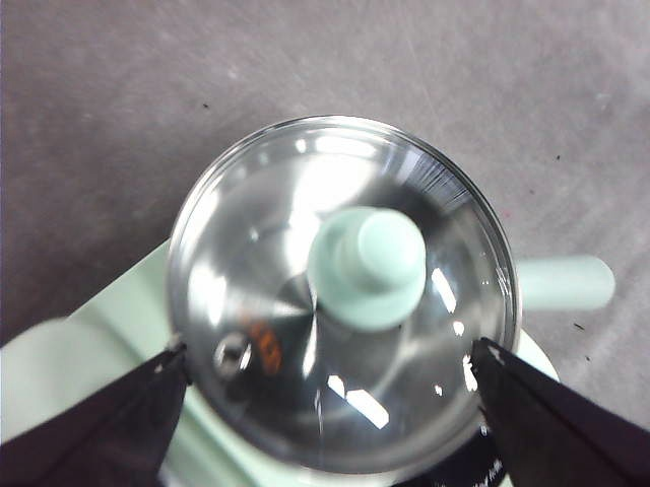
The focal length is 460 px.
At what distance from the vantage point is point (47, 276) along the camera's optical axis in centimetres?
30.6

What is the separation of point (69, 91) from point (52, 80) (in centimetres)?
1.6

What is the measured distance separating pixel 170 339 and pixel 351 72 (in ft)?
1.04

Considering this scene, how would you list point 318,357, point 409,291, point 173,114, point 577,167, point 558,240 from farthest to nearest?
point 577,167
point 558,240
point 173,114
point 318,357
point 409,291

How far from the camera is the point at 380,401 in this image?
0.652 ft

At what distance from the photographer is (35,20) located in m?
0.36

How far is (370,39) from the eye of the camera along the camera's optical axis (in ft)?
1.42

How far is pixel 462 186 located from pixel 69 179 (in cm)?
27.1

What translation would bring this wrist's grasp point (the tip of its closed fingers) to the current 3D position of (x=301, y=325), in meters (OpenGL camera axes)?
(-0.015, -0.006, -0.080)

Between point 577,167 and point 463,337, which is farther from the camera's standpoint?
point 577,167

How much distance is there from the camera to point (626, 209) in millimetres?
442

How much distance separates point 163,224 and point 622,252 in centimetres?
39.9

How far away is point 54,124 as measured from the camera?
0.34 m

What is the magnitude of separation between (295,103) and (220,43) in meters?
0.08

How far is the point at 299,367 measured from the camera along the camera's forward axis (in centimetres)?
19.6

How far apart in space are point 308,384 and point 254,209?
0.08 meters

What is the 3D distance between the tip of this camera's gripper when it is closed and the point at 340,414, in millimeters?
81

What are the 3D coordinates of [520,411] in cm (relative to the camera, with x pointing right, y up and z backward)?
(3.8, -3.4, -9.4)

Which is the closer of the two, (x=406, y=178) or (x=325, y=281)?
(x=325, y=281)

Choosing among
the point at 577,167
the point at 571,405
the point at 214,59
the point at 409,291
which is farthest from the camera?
the point at 577,167

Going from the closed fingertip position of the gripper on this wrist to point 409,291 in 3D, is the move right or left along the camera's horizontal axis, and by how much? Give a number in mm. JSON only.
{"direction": "right", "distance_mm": 29}

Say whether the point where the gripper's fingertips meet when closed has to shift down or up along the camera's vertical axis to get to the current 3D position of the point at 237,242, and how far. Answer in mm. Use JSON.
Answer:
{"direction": "up", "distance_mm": 30}

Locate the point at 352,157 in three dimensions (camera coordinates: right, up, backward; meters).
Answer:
(0.010, 0.043, -0.227)

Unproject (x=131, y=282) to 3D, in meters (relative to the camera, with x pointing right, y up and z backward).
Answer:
(-0.114, -0.022, -0.262)

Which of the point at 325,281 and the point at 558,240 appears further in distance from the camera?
the point at 558,240

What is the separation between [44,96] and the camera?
0.34 meters

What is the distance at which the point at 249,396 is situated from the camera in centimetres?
18.3
